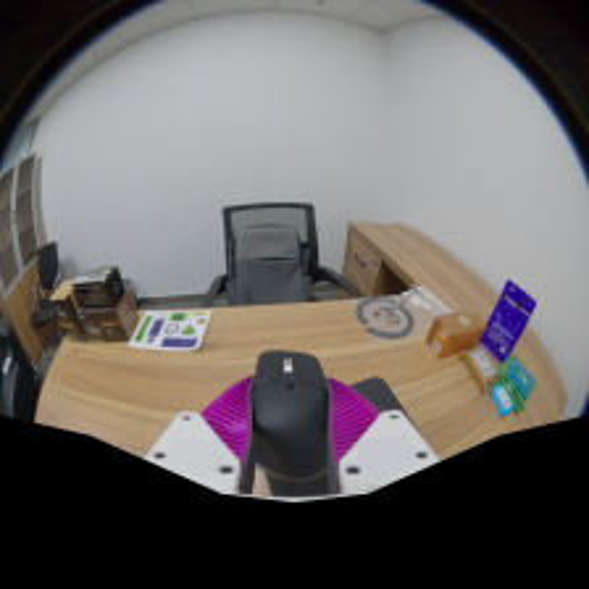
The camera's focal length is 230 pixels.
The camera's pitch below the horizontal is 34 degrees.
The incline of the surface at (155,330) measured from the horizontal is 0 degrees.
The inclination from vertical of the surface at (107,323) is 2 degrees.
